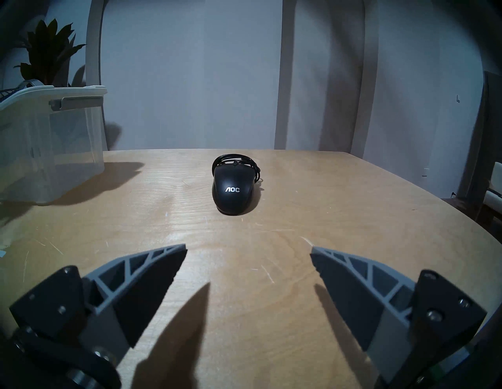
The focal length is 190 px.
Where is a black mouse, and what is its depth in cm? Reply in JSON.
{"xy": [236, 173], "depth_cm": 25.2}
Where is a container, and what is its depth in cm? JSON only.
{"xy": [65, 135], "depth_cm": 24.4}
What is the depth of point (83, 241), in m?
0.172
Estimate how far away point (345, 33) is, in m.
1.306
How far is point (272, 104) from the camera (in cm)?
128.3
